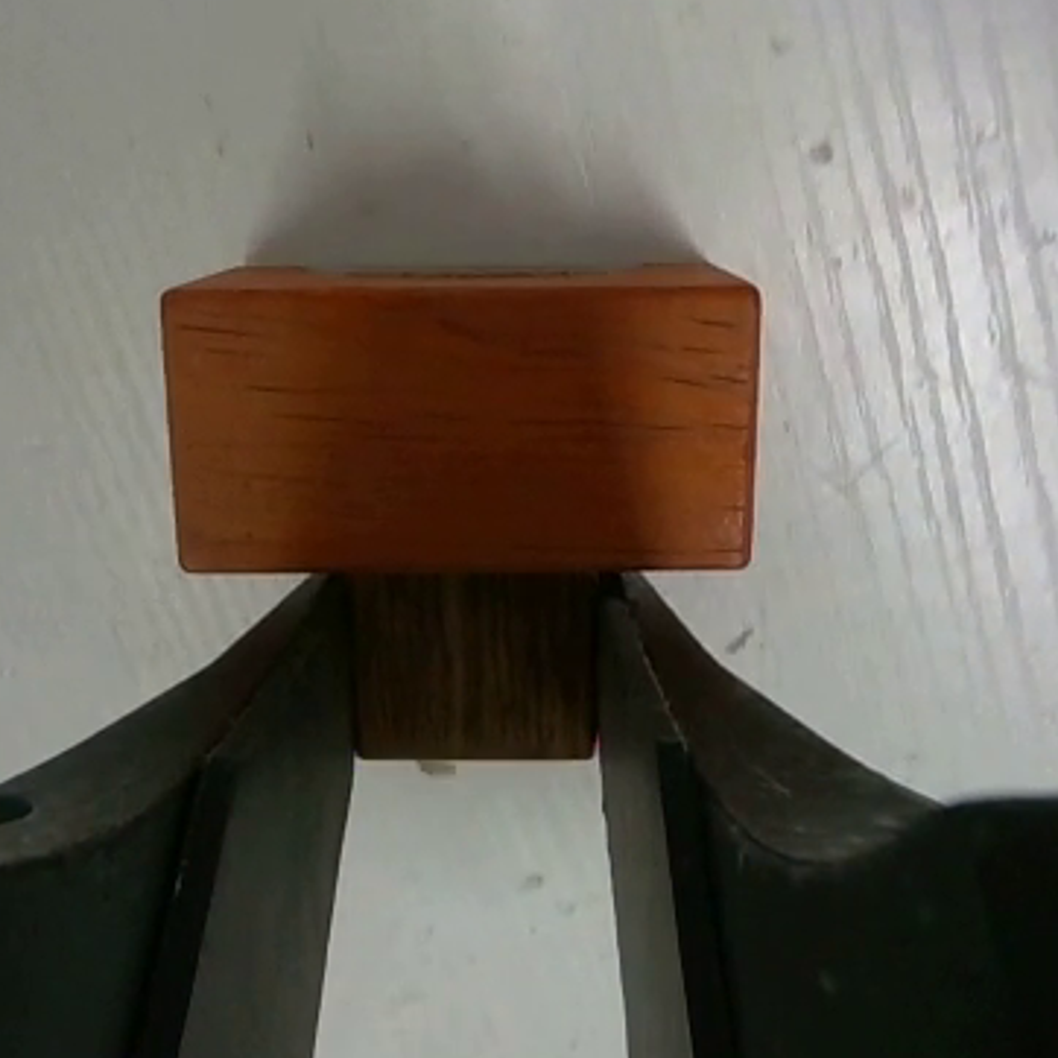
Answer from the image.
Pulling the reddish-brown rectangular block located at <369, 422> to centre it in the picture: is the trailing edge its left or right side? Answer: Left.
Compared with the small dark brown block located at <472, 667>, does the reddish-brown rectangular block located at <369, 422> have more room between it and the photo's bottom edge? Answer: Yes.
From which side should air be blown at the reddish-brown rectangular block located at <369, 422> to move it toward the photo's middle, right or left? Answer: Left.
